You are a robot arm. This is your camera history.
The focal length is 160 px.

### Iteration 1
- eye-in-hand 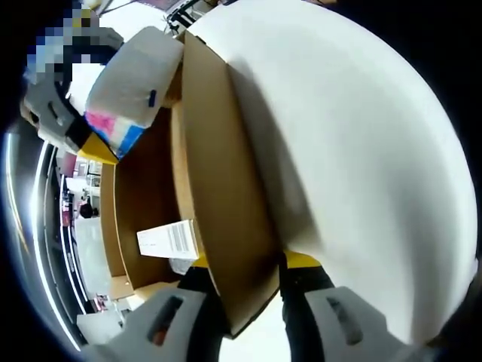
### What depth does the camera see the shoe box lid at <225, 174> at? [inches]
roughly 3.9 in


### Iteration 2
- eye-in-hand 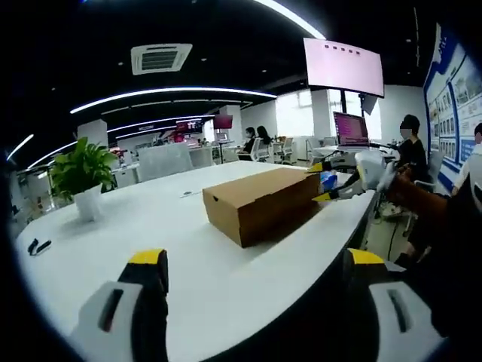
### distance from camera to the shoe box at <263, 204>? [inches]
roughly 12.2 in

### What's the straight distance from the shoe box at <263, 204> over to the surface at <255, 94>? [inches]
roughly 213.5 in

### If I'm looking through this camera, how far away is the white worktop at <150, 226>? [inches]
roughly 14.4 in

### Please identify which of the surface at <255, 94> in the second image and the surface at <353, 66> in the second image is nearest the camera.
the surface at <353, 66> in the second image

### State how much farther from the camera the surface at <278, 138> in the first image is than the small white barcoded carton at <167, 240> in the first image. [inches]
roughly 1.3 in

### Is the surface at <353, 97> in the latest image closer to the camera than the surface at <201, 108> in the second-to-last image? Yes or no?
no

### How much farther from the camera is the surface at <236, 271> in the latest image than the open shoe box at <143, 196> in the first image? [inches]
2.0 in

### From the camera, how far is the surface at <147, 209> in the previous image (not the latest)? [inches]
roughly 7.0 in

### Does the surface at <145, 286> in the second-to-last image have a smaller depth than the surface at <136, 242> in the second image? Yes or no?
yes

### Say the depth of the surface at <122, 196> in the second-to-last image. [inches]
roughly 6.0 in

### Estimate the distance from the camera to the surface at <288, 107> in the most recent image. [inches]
roughly 194.5 in

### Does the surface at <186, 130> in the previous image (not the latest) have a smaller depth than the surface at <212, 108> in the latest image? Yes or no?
yes

